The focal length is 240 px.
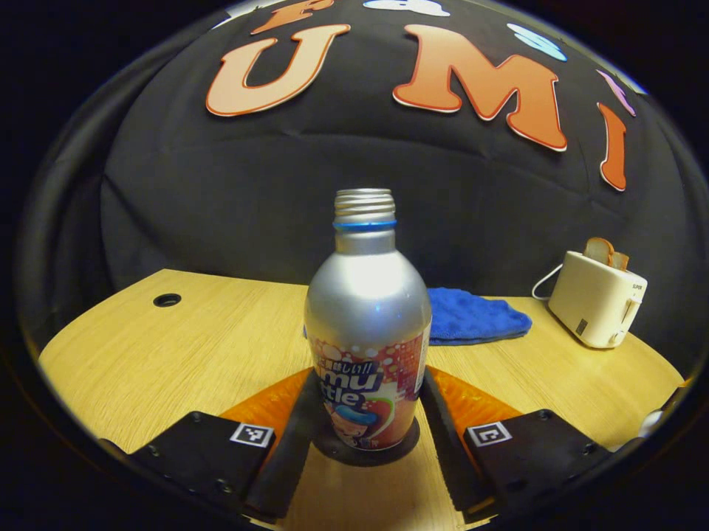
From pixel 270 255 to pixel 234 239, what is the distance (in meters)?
0.082

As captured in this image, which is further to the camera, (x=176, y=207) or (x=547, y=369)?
(x=176, y=207)

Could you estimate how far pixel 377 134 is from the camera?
33.3 centimetres

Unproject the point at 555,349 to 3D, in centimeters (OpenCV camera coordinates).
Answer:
(33.1, 15.8, 26.0)

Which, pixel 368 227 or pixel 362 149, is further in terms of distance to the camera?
pixel 362 149

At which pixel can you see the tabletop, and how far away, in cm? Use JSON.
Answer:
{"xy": [189, 346], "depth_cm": 21.9}

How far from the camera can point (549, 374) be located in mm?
203

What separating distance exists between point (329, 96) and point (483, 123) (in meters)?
0.274

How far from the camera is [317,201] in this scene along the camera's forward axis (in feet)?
1.257

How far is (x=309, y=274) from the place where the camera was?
435 mm

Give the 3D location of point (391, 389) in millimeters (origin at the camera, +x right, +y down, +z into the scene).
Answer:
(17, 67, 96)

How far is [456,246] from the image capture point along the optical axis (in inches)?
15.20

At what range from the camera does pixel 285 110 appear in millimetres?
321

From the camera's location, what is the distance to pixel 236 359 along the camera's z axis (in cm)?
21.9

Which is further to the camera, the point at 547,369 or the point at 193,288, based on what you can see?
the point at 193,288

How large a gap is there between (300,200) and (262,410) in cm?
36.3

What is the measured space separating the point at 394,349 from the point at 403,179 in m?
0.342

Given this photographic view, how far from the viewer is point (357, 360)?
0.295ft

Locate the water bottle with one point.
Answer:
(368, 332)
